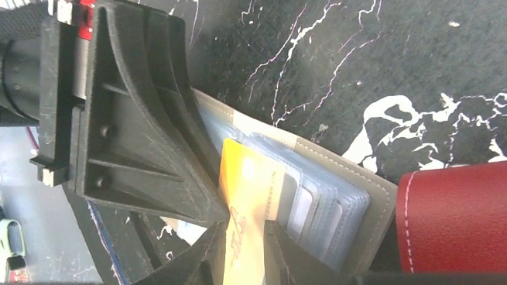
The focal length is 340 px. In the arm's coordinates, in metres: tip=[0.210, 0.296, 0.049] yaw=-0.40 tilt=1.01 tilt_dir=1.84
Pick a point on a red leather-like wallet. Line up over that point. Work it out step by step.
Red leather-like wallet: at (486, 215)
Going straight down, the gripper lands at: (297, 212)
Gap right in the image ≈ 0.087 m
Gap up in the image ≈ 0.020 m
Image right, in the arm's axes = (cos(yaw), sin(yaw)) = (cos(-0.40), sin(-0.40)) = (0.921, -0.389)
Image up, in the arm's axes = (-sin(yaw), cos(yaw)) = (0.389, 0.921)
Move = gap right × image right + gap up × image up = 0.087 × (0.921, -0.389) + 0.020 × (0.389, 0.921) = (0.088, -0.015) m
Goal = tip + move = (0.210, 0.296) + (0.088, -0.015) = (0.298, 0.281) m
Length of the move = √(0.088² + (-0.015)²) = 0.089 m
Lined up before moving (within 0.02 m)? 0.089 ≥ 0.02, so no
